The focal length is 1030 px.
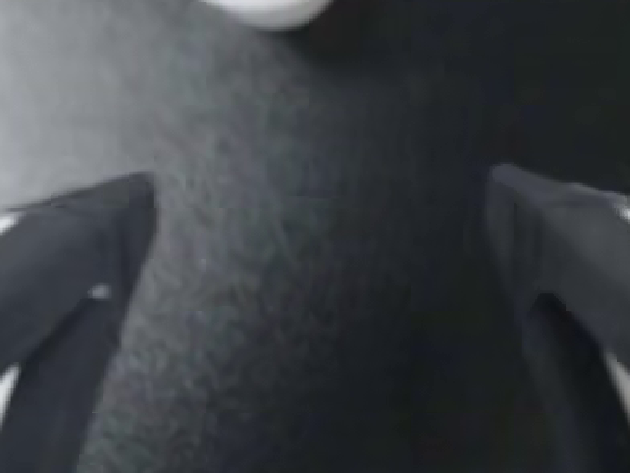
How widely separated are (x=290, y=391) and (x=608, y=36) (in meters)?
0.117

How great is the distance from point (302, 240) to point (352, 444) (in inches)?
1.99

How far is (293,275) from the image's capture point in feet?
0.824

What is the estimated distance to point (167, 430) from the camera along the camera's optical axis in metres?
0.251

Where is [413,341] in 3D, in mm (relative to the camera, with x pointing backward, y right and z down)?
(-249, 24, 25)

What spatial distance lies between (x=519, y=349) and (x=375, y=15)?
0.089m

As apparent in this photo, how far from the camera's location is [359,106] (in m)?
0.253

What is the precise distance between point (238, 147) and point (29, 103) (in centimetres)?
5.5

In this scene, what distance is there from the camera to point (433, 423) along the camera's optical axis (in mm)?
247

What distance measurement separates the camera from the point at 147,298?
25.2 centimetres

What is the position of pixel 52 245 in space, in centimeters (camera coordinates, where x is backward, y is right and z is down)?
(-9.1, -2.3, 0.1)

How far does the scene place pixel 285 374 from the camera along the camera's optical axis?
25.0 centimetres

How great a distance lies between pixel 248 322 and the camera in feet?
0.824

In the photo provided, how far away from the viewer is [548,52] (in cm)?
25.2

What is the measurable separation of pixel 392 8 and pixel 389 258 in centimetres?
6.2

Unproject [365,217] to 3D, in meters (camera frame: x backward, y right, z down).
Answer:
(-0.251, 0.012, -0.005)

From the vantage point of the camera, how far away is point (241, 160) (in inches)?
9.99

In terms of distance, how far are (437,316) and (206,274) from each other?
5.7 centimetres
